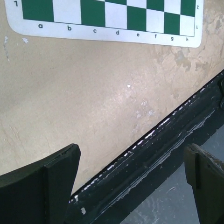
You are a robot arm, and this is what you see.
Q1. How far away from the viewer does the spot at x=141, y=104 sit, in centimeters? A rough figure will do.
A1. 37 centimeters

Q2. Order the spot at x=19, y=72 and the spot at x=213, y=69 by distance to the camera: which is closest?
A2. The spot at x=19, y=72

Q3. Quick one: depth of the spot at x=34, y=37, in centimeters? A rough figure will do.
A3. 29 centimeters

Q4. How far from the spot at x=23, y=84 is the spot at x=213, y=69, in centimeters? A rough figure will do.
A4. 37 centimeters

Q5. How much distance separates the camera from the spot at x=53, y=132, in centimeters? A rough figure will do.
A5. 32 centimeters

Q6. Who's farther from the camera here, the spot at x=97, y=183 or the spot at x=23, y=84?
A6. The spot at x=97, y=183

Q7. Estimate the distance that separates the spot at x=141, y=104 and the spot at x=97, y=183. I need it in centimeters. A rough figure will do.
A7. 16 centimeters

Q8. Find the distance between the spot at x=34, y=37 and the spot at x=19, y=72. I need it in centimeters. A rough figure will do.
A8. 5 centimeters

